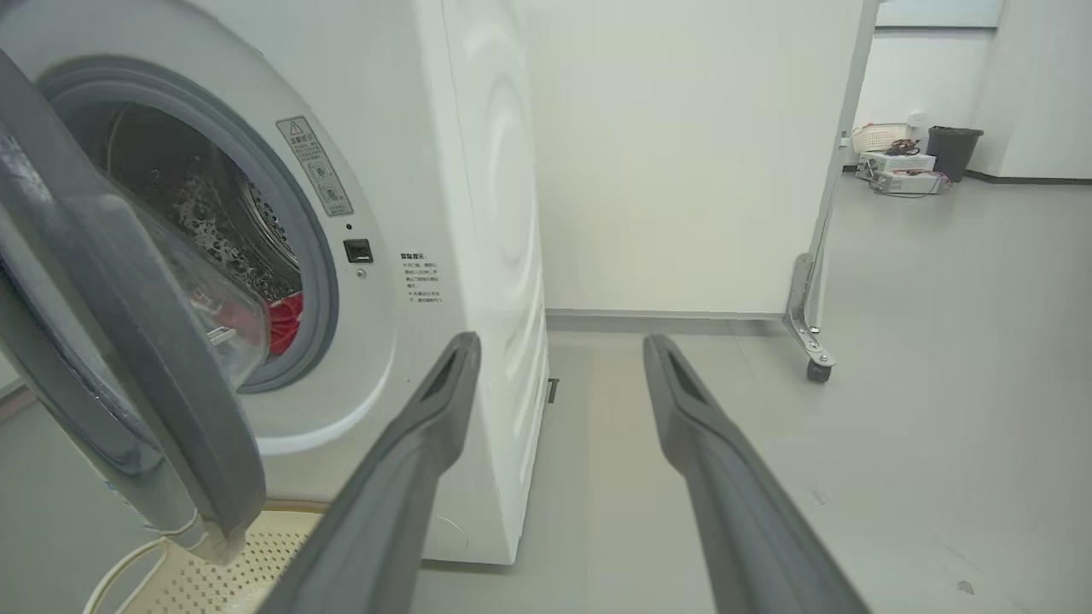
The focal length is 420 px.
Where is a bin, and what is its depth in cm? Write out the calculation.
Pixel: (950, 149)
Edge pixels: (928, 138), (970, 158)
Size in the image = √((970 - 928)² + (158 - 138)²) = 47 px
Physical size ≈ 26.5 cm
Depth = focal length · physical size / size in the image = 420 · 26.5 / 47 = 236.8 cm
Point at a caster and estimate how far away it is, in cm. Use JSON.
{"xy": [819, 372], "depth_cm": 85.6}
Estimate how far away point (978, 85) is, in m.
2.345
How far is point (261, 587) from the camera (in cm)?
53.7
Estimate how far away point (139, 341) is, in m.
0.184
